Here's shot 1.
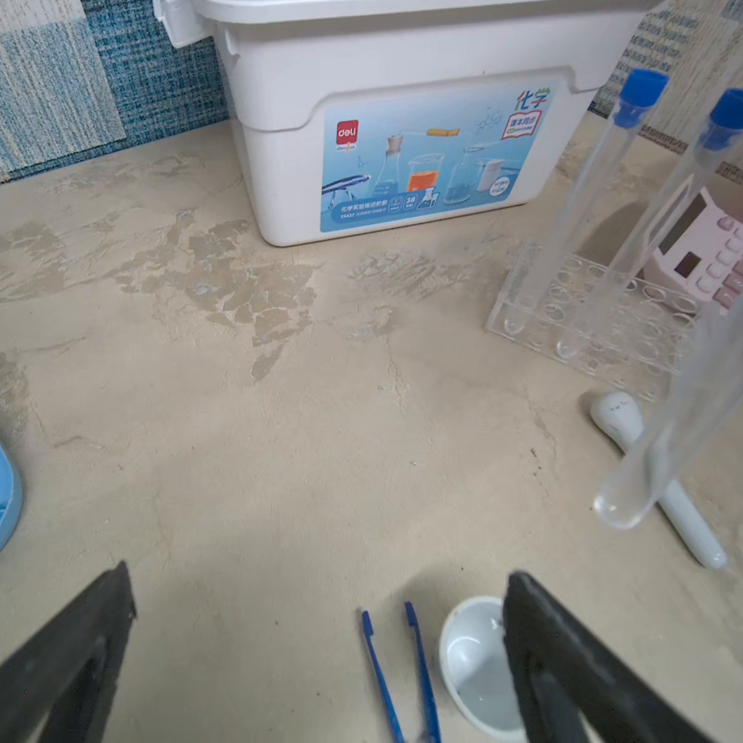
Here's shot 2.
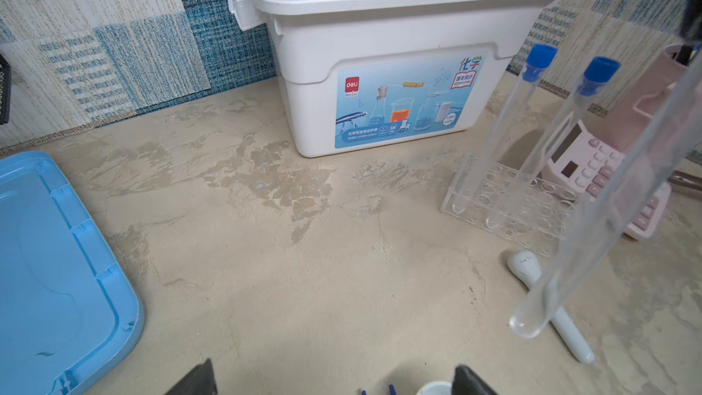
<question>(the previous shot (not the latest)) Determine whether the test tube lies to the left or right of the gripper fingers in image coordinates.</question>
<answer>right</answer>
